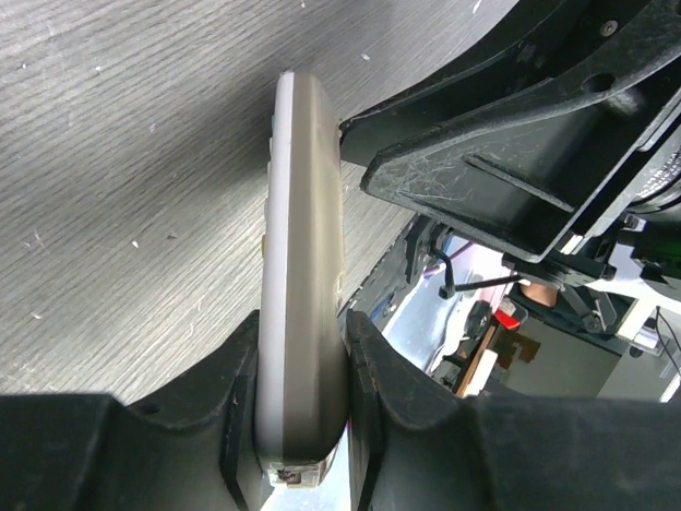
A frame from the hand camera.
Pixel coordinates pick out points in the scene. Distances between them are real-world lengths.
The estimated distance from the spot at pixel (660, 235) to the spot at pixel (21, 193) is 31.1 cm.
The vector from the spot at pixel (141, 16) to the spot at pixel (442, 236) has a length of 38.1 cm.
Between the spot at pixel (660, 235) and the spot at pixel (141, 16), the greater distance from the camera belongs to the spot at pixel (660, 235).
From the viewpoint of this photo, the spot at pixel (21, 193) is 10.6 cm away.
The segment joining the spot at pixel (375, 224) and the spot at pixel (482, 200) has a length of 16.1 cm.
